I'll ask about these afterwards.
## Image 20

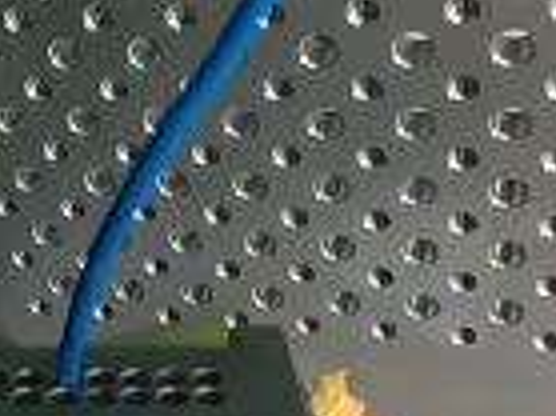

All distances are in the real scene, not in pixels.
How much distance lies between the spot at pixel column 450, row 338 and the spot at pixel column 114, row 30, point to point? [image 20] about 12.6cm
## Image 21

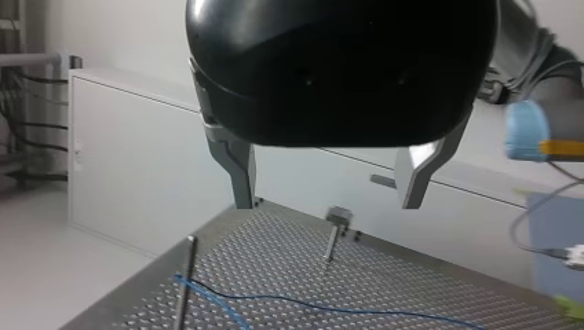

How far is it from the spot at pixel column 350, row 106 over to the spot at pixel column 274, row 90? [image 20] about 1.9cm
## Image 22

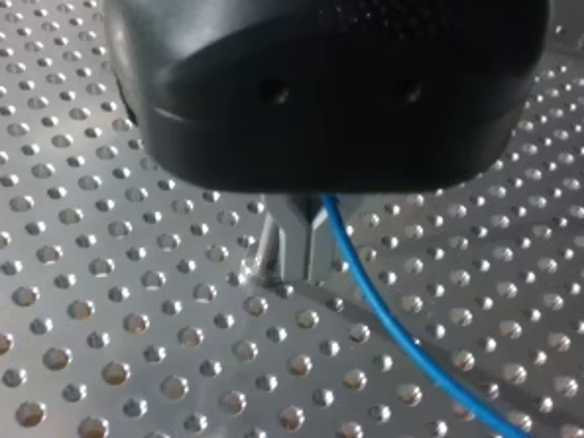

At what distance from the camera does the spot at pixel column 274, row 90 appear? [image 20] about 29.4cm
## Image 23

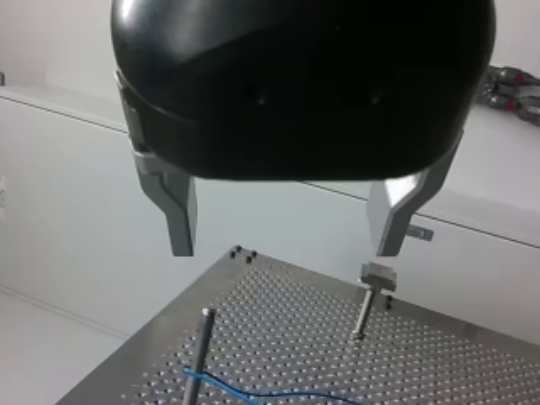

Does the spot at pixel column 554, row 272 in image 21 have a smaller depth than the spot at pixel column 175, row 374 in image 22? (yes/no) no
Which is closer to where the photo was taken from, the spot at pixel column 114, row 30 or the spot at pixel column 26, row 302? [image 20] the spot at pixel column 114, row 30
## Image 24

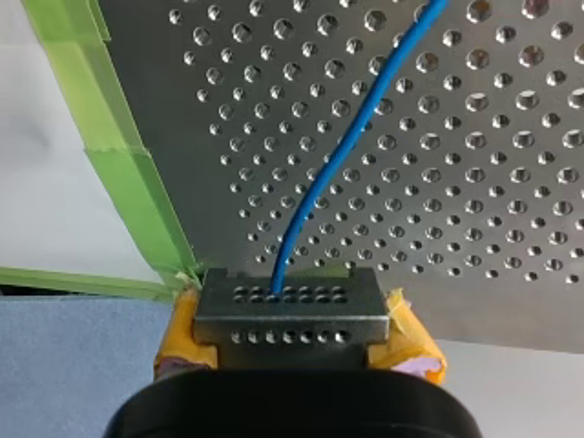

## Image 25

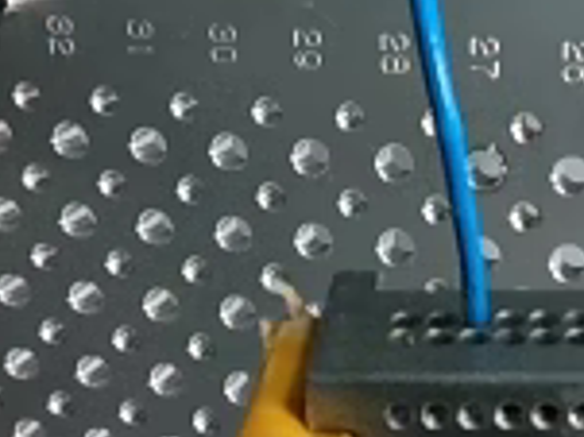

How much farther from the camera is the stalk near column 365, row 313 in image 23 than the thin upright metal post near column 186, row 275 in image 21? 20.8cm
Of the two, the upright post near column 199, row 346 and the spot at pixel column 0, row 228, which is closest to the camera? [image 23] the upright post near column 199, row 346
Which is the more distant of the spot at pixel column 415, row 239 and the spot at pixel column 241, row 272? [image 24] the spot at pixel column 241, row 272
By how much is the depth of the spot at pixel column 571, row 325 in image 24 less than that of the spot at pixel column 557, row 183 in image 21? 107.9cm
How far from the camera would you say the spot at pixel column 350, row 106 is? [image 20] about 28.9cm
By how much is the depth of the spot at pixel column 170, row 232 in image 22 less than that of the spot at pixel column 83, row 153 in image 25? 4.8cm
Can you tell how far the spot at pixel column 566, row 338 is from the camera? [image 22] about 24.4cm
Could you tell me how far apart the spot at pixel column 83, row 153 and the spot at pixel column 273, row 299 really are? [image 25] about 5.7cm
